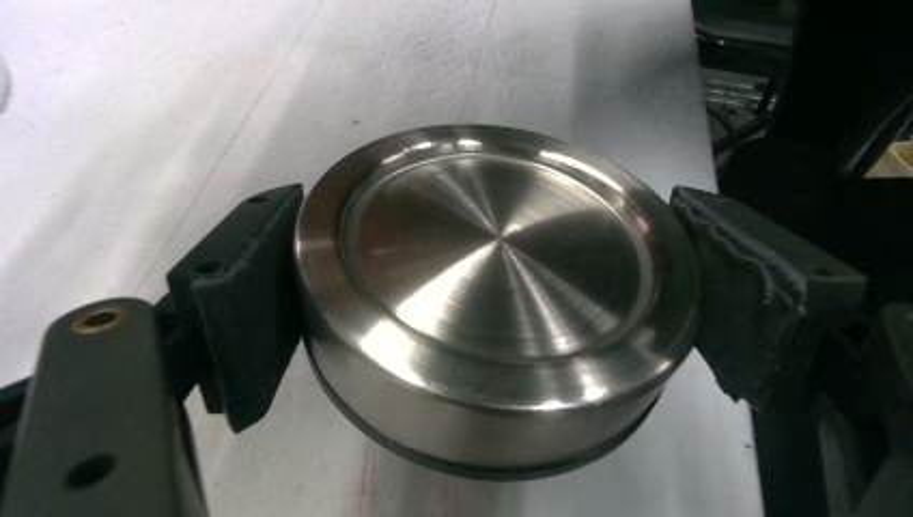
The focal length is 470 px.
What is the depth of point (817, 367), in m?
0.071
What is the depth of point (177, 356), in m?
0.069
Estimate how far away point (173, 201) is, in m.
0.179
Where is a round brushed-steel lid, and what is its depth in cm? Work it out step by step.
Pixel: (498, 276)
Opposite edges: (306, 301), (694, 301)
Span in pixels = 694 - 306 = 388 px
True span ≈ 6.5 cm
Distance = focal length · true span / span in pixels = 470 · 6.5 / 388 = 7.9 cm
